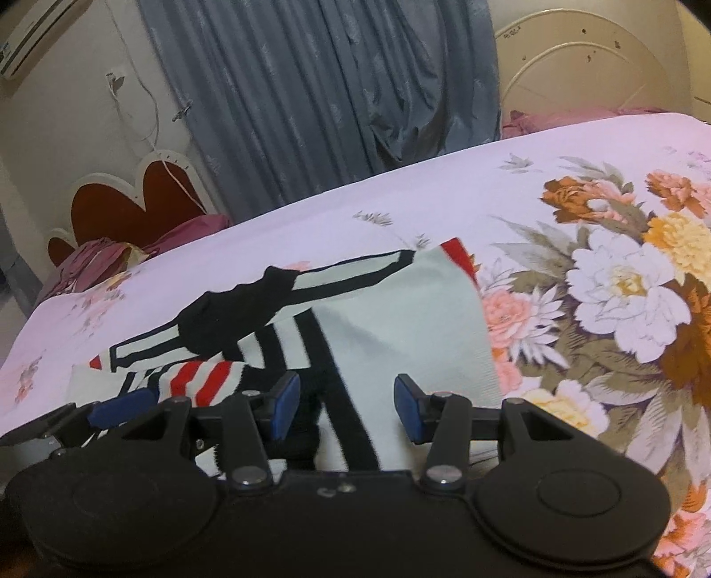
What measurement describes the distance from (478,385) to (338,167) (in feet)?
4.671

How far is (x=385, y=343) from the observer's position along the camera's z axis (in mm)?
235

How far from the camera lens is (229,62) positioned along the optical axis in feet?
3.571

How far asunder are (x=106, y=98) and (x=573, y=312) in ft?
6.743

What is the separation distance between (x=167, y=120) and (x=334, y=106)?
2.785 feet

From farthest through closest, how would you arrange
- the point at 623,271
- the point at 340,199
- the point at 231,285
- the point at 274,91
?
the point at 274,91 → the point at 340,199 → the point at 231,285 → the point at 623,271

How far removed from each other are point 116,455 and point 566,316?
265 millimetres

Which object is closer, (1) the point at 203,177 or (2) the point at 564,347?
(2) the point at 564,347

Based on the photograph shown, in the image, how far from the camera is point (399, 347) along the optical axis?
229mm

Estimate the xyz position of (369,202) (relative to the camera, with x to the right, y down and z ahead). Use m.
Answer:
(0.027, -0.138, 0.436)

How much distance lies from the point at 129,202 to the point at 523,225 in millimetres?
1886

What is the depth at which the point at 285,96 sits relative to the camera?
1217 mm

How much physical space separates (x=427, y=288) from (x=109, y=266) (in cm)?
154.2

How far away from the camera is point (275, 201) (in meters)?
1.520

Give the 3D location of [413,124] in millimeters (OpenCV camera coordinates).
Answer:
(266, -756, 1230)

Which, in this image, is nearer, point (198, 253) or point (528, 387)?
point (528, 387)

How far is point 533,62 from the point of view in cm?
109.7

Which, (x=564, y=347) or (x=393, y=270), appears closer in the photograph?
(x=564, y=347)

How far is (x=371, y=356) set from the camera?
23.4 cm

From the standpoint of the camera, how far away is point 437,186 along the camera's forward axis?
0.416m

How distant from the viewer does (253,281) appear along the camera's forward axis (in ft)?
1.238

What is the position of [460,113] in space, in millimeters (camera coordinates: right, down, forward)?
(479, -825, 1202)

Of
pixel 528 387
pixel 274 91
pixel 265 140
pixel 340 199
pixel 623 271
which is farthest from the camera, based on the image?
pixel 265 140
